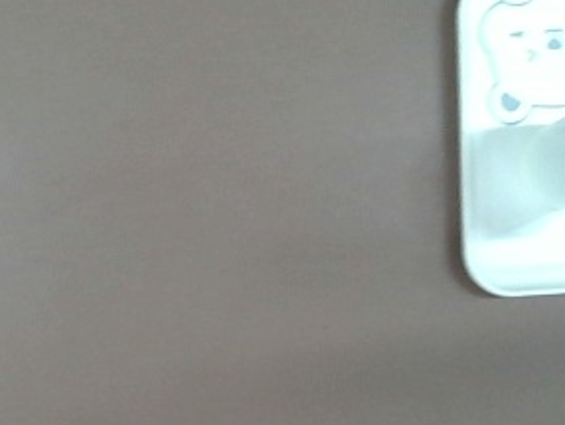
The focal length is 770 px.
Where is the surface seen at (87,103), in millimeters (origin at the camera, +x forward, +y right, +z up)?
(510, -131, 73)

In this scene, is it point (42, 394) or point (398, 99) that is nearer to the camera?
point (42, 394)

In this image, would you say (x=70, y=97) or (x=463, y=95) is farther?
(x=463, y=95)

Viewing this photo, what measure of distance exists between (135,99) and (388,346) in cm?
24.3

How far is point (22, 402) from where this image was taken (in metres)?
0.498

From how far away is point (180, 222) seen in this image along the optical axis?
20.46 inches

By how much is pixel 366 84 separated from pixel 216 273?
0.163 m

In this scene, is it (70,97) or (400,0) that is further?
(400,0)

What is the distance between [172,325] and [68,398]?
0.089m

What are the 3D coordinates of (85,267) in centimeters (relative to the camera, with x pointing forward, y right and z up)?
(50.8, -13.4, -3.7)

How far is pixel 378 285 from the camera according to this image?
543 mm

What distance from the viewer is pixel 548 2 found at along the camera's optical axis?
56.4 centimetres

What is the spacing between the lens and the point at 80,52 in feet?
1.671

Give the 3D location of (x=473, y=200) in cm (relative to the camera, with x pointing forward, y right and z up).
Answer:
(55.2, 12.7, 0.6)

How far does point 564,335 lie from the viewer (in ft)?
1.858

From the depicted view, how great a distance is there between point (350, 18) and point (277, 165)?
10.9cm

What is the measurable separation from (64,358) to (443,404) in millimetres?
267

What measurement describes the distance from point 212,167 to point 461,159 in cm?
16.9

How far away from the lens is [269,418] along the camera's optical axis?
529 mm

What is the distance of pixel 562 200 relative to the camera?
539 millimetres

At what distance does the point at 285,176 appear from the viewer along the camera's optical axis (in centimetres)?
53.3
